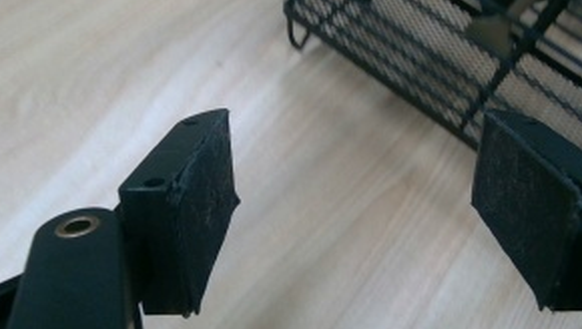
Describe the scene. A dark gripper is open above a pale surface with a wood-grain look. In the upper right is part of a mesh wire basket with something blurry in it. The surface between the fingers is empty.
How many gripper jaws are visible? Two gripper jaws are visible.
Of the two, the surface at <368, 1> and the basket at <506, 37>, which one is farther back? the surface at <368, 1>
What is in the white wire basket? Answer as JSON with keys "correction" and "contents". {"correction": "The wire basket is black, not white.", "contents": "something blurry and grayish-brown, too unclear to identify"}
